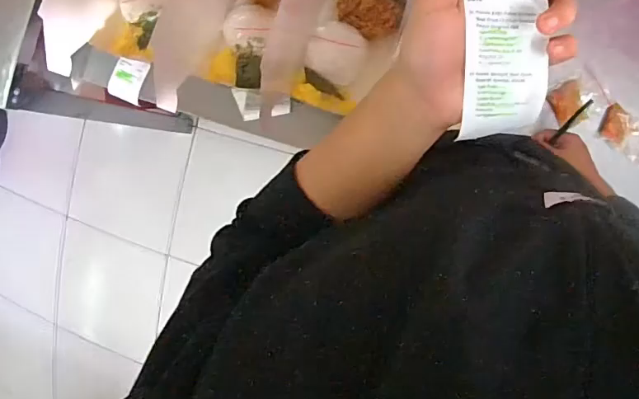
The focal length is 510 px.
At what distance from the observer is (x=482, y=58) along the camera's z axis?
0.28 m

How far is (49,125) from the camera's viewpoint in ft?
5.26

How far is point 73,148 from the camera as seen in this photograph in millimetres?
1617

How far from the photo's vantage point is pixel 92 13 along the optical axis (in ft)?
2.10

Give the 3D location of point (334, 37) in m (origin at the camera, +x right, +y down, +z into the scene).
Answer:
(0.016, -0.216, 0.662)

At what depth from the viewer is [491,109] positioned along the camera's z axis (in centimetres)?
29.7

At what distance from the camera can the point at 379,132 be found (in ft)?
1.13

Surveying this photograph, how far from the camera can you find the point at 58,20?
58.2 centimetres

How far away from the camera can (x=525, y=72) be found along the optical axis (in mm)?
285

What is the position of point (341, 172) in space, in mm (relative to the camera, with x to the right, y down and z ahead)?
(16, -20, 369)

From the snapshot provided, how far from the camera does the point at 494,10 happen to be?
27.7cm
